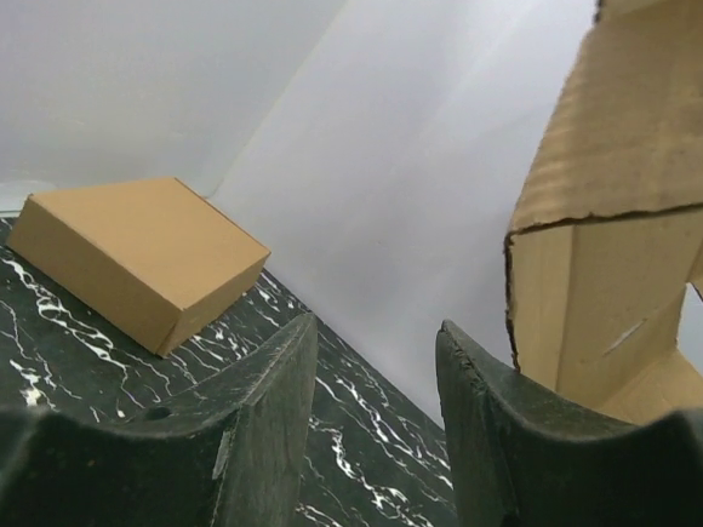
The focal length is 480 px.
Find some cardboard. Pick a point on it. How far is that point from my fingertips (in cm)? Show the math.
Where the fingertips would meet: at (373, 329), depth: about 14.9 cm
Cardboard: at (141, 250), depth: about 48.9 cm
Ahead = object depth - fingertip depth = 48.9 - 14.9 = 34.0 cm
Right of the fingertips: about -24.4 cm
Down from the fingertips: about -3.8 cm
Total distance = sqrt(ahead^2 + right^2 + down^2) = sqrt(34.0^2 + (-24.4)^2 + (-3.8)^2) = 42.0 cm
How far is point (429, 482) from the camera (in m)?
0.611
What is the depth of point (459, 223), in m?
0.765
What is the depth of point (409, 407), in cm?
73.7
